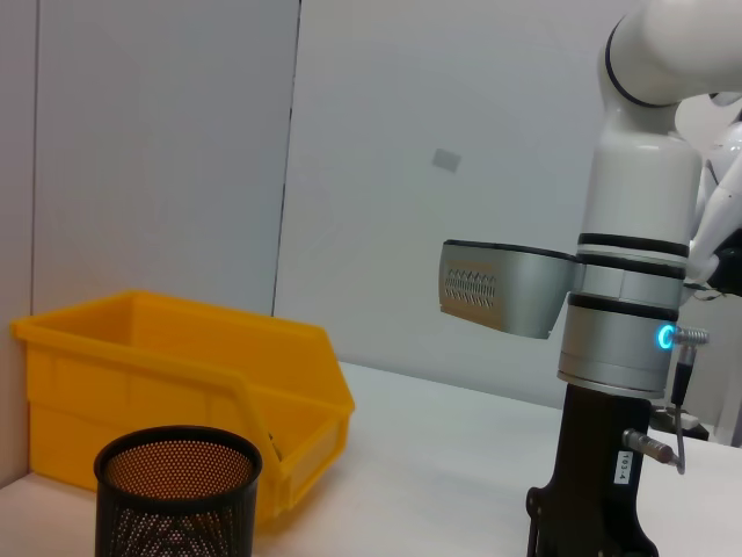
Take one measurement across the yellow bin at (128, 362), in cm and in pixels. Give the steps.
Physical size: about 23.8 cm
Edges: (28, 373), (346, 434)
Apparent size = sqrt((346 - 28)^2 + (434 - 373)^2) = 324 px
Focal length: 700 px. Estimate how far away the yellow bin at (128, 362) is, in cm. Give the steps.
Distance = focal length * physical size / apparent size = 700 * 23.8 / 324 = 51.4 cm
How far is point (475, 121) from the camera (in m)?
0.80
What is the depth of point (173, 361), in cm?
46.3
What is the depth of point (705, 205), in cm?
188.3
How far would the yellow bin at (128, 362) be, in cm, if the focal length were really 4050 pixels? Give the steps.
Distance = focal length * physical size / apparent size = 4050 * 23.8 / 324 = 297.5 cm
